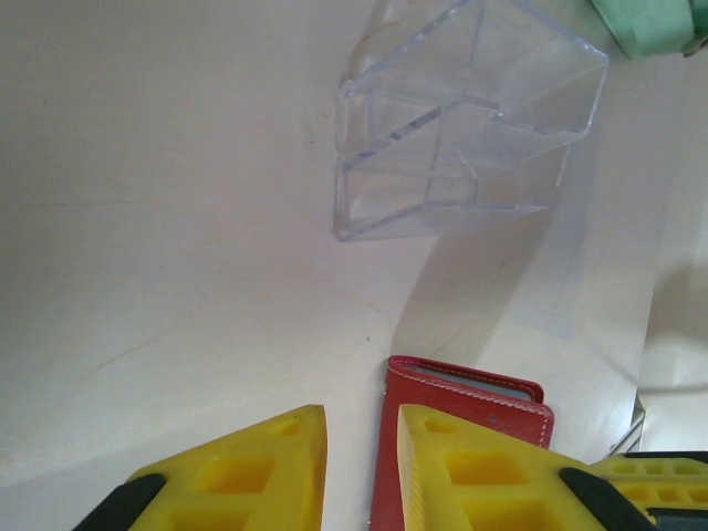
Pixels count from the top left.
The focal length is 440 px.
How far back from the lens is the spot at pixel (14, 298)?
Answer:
11.1 cm.
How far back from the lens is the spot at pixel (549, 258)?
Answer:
32.6 cm.
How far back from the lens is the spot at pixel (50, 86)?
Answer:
10.9 cm.
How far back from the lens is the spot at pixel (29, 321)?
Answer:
11.4 cm.
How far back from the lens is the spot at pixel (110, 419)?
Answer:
13.2 cm.
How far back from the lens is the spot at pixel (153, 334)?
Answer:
13.7 cm.
